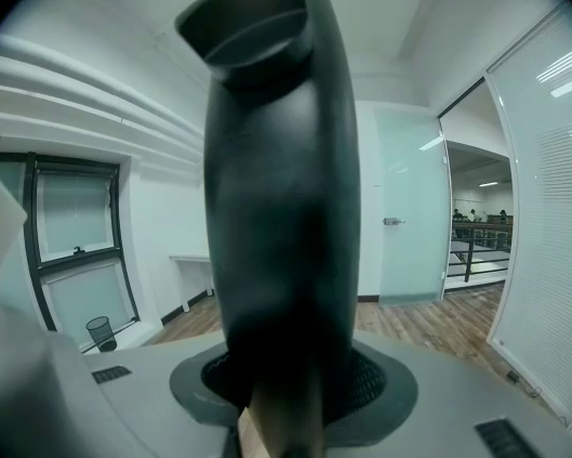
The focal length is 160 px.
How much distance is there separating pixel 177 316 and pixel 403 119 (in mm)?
3656

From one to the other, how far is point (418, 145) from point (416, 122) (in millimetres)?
311

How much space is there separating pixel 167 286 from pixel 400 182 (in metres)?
2.958

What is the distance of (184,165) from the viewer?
1.962 metres

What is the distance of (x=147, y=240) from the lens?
1428mm

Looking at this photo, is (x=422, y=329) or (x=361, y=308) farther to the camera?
(x=361, y=308)

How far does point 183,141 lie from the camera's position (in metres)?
1.636

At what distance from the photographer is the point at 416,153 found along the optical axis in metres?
1.517

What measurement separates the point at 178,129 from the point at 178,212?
98.5 centimetres

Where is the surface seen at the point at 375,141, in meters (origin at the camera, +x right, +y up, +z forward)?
(1.023, 1.035, 1.640)

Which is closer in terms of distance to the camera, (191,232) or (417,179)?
(417,179)

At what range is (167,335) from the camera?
1286 mm

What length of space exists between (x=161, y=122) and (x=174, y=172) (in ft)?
2.291

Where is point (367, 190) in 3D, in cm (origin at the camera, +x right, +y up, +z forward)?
(91.3, 45.4, 171.7)

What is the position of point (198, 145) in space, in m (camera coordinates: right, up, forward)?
(-1.103, 1.064, 1.838)

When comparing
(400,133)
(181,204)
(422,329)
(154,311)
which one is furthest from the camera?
(181,204)

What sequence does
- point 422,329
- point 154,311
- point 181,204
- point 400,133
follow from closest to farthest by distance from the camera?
point 422,329
point 154,311
point 400,133
point 181,204

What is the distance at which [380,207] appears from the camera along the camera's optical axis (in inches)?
66.56

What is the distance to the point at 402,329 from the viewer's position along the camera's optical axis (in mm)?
1198

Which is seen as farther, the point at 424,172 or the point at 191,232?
the point at 191,232

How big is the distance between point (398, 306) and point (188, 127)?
10.079 ft

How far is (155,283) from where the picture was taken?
1.460 meters

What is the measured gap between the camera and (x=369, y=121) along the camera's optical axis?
5.367 ft
